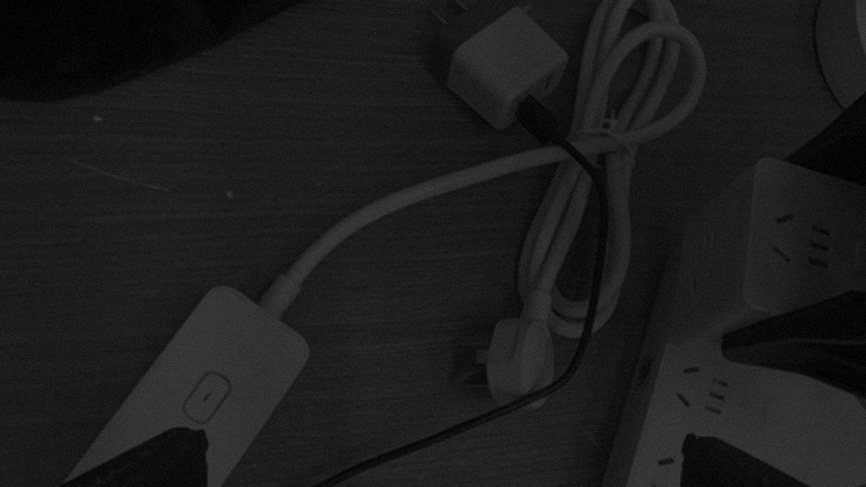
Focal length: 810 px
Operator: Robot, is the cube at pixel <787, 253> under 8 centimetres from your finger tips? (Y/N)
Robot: N.
